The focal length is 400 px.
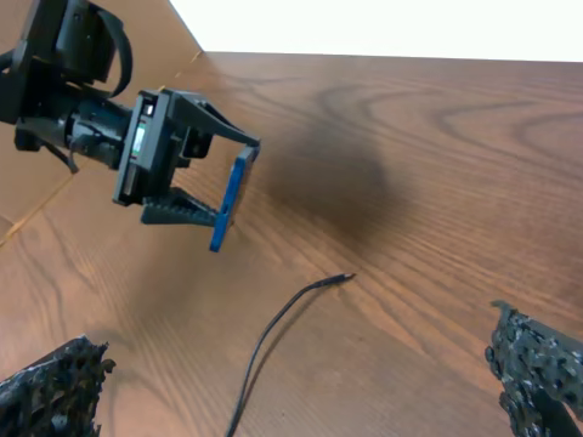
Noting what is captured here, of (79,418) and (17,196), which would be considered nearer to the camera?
(79,418)

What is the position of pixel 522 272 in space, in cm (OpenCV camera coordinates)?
(18.1, 4.2, 31.3)

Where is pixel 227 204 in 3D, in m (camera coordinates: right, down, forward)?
(-0.047, -0.010, 0.289)

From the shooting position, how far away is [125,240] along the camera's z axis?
0.609 meters

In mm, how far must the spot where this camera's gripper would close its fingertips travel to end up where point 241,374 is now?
303

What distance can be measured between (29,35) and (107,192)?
47.6cm

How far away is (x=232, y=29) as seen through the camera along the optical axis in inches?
32.01

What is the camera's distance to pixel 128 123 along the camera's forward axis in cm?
32.3

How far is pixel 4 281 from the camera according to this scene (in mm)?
723

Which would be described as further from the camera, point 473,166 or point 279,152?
point 279,152

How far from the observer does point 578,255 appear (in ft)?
0.993

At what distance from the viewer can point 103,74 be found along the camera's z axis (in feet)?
1.133

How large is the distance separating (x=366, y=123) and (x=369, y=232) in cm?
17.6

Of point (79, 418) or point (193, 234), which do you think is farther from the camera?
point (193, 234)

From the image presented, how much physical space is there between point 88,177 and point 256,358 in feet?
2.123

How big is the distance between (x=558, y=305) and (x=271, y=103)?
502 millimetres

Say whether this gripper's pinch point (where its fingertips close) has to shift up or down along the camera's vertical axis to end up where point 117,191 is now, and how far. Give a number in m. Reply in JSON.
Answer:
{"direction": "up", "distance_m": 0.058}

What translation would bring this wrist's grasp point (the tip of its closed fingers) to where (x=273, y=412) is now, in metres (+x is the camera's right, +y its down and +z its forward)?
(-0.012, 0.131, 0.241)

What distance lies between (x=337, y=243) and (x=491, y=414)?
0.202m

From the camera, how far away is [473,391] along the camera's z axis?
0.280 metres

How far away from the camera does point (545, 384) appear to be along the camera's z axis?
77mm

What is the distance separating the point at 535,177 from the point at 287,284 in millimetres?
253

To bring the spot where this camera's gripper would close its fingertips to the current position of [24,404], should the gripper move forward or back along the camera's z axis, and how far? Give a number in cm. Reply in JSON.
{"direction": "back", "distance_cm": 2.8}

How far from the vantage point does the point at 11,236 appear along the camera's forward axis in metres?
0.840

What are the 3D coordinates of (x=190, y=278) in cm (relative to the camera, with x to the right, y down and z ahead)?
(-12.7, 7.5, 48.8)

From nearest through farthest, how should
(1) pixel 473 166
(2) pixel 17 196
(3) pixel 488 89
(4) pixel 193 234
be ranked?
(1) pixel 473 166
(3) pixel 488 89
(4) pixel 193 234
(2) pixel 17 196

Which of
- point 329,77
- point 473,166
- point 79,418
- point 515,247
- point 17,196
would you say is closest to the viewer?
point 79,418
